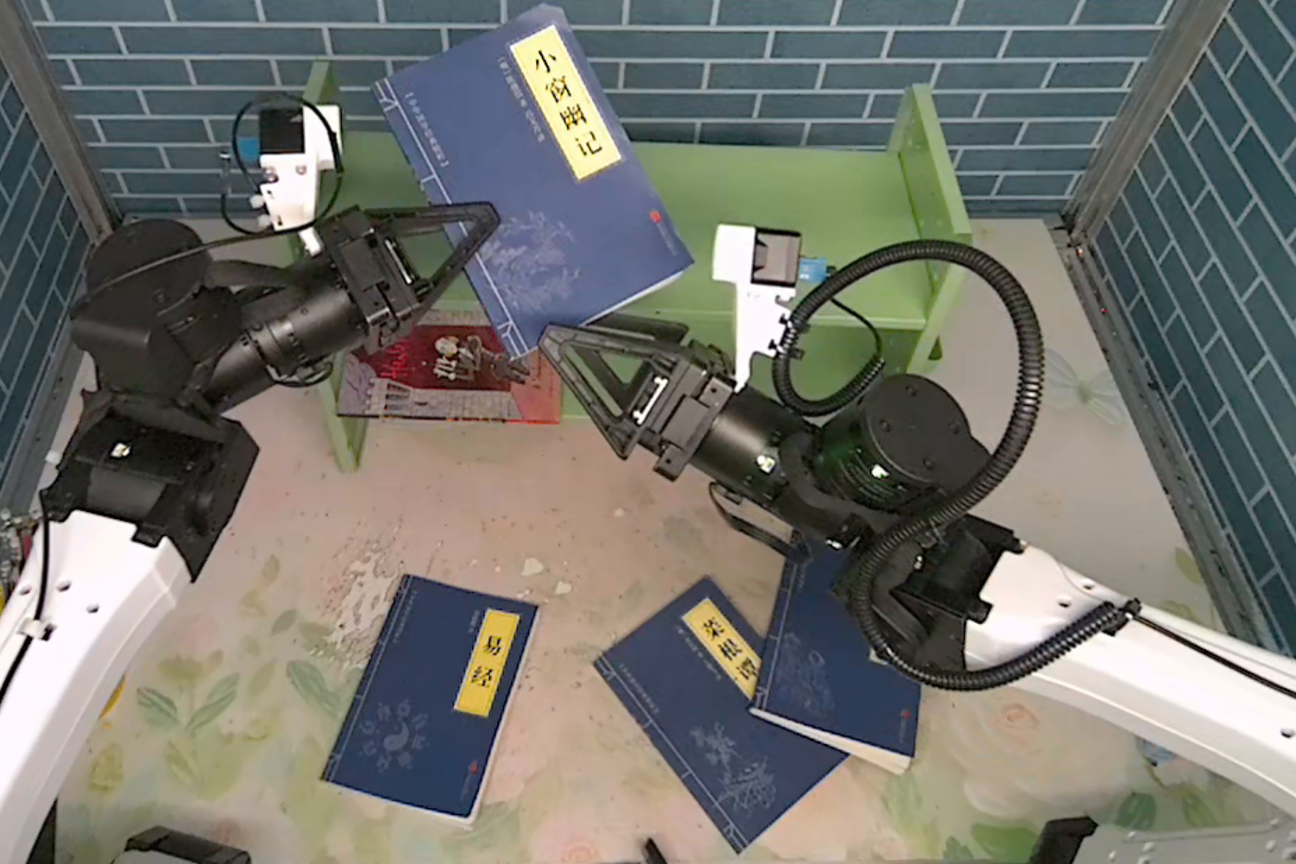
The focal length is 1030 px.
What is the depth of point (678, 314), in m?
0.642
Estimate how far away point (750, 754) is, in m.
0.837
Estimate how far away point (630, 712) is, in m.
0.869
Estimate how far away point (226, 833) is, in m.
0.810
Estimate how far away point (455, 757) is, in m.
0.831
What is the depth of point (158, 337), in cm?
48.1
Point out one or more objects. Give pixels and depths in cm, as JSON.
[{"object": "blue book", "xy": [433, 697], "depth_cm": 86.6}, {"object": "blue book", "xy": [687, 674], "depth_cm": 88.6}]
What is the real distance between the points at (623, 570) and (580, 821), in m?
0.223
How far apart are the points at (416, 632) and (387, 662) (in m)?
0.036
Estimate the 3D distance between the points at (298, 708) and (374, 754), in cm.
8.4
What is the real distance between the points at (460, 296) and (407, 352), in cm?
34.7
